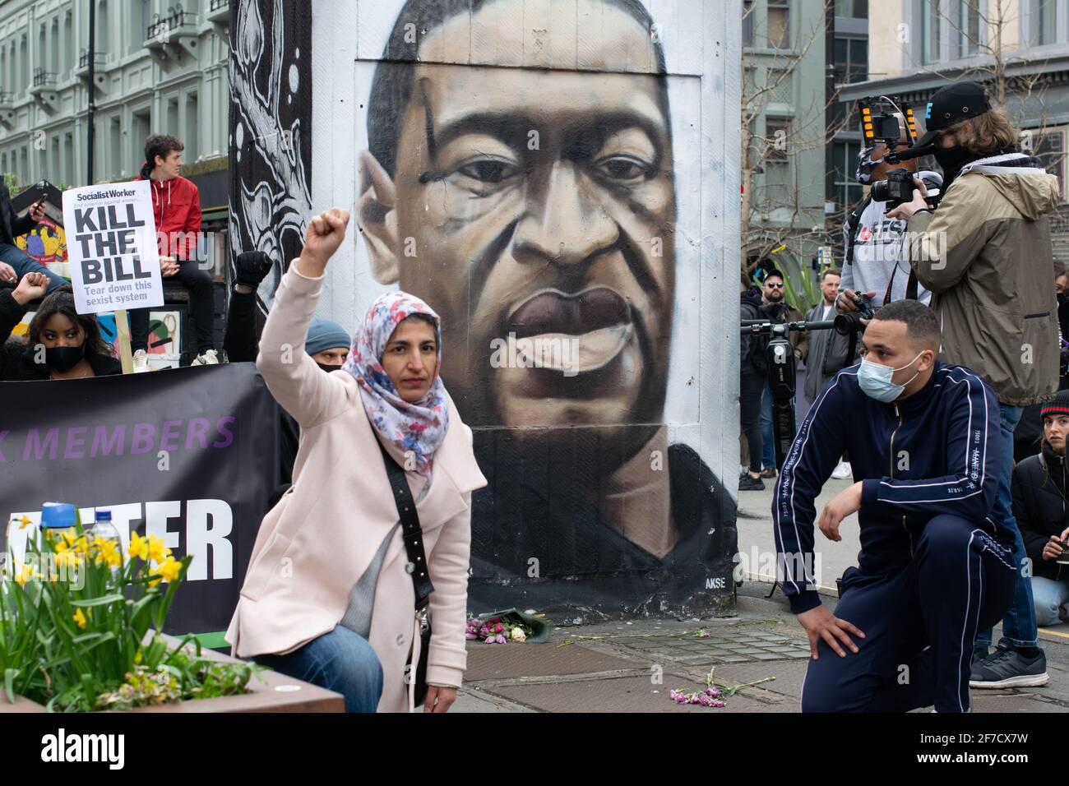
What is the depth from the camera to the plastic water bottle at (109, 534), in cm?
393.9
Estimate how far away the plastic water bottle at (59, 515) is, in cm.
365.0
